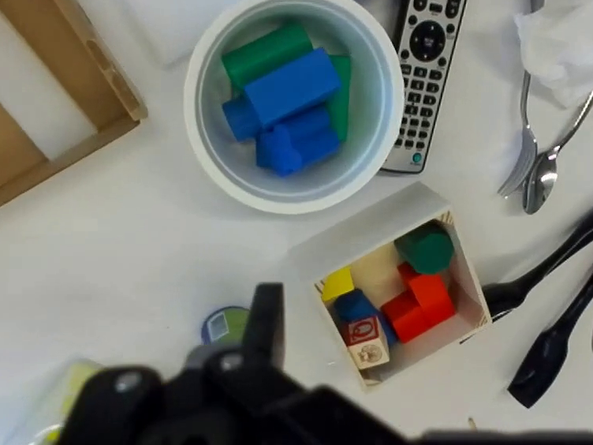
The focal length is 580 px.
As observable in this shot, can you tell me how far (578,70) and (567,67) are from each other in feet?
0.037

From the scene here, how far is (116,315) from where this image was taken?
0.499 meters

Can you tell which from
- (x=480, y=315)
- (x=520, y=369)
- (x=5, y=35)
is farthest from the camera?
(x=520, y=369)

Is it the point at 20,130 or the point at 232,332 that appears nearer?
the point at 20,130

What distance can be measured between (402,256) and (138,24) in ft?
0.972

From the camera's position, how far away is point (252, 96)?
0.408m

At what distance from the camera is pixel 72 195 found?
45.7 cm

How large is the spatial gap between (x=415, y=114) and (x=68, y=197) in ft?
0.935

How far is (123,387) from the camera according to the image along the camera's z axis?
0.105 metres

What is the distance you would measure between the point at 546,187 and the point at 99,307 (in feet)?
1.381

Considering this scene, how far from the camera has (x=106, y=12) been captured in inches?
16.02

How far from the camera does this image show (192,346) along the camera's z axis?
0.530 metres

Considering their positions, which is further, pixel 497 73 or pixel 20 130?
pixel 497 73

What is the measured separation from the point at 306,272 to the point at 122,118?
18.9 cm

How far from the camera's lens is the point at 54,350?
0.496 metres

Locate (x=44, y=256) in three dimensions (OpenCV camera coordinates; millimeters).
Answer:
(-198, 27, 468)

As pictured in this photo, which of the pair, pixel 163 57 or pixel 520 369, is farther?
pixel 520 369

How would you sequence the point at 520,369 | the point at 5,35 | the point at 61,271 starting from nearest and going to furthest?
the point at 5,35, the point at 61,271, the point at 520,369

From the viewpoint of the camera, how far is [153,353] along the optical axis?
20.48 inches

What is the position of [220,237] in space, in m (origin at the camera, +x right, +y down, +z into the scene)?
(-0.065, 0.013, 0.499)

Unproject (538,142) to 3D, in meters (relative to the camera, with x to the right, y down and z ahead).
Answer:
(0.229, -0.076, 0.538)

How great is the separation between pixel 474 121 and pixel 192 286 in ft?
0.951

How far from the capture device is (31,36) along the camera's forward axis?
40.8cm
